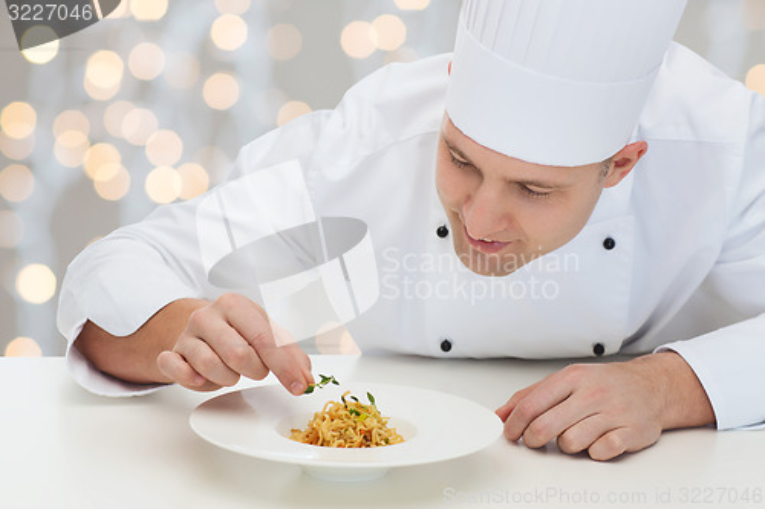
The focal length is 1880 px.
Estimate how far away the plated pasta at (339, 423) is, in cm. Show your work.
Opposite edges: (288, 436), (403, 437)
Actual size ≈ 9.1 cm
Size in pixels = sqrt((403 - 288)^2 + (437 - 436)^2) = 115 px
Depth = focal length * actual size / size in pixels = 1880 * 9.1 / 115 = 148.8 cm
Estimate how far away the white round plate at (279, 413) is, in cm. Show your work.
Opposite edges: (192, 431), (503, 431)
Actual size ≈ 24.3 cm
Size in pixels = 503 - 192 = 311 px
Depth = focal length * actual size / size in pixels = 1880 * 24.3 / 311 = 146.9 cm
